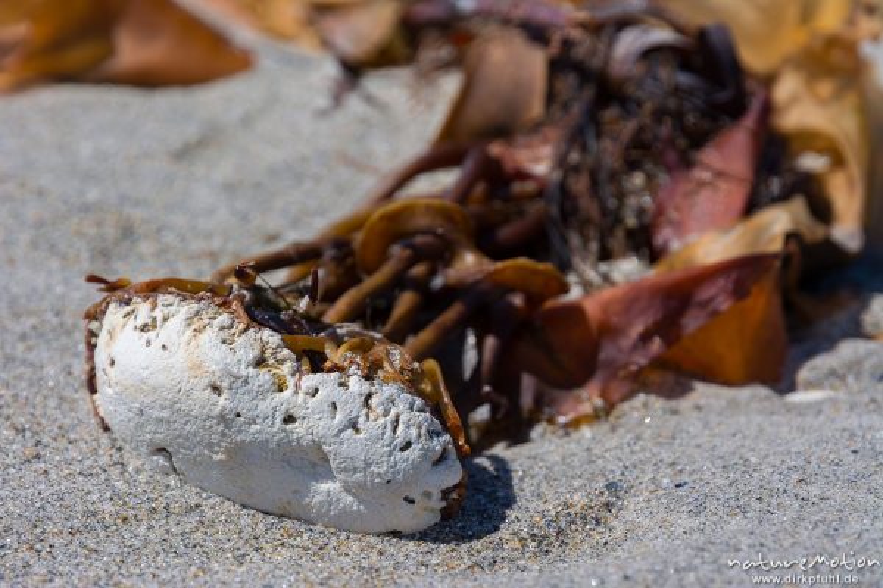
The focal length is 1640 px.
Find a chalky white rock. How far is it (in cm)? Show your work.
Pixel: (267, 421)
Edges: (93, 341), (449, 494)
Span in the image = √((449 − 93)² + (494 − 341)²) = 387 px
Real span ≈ 11.0 cm
Depth = focal length × real span / span in the image = 1640 × 11.0 / 387 = 46.6 cm
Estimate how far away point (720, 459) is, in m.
0.50
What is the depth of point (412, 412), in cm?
46.6
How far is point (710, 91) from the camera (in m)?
0.69
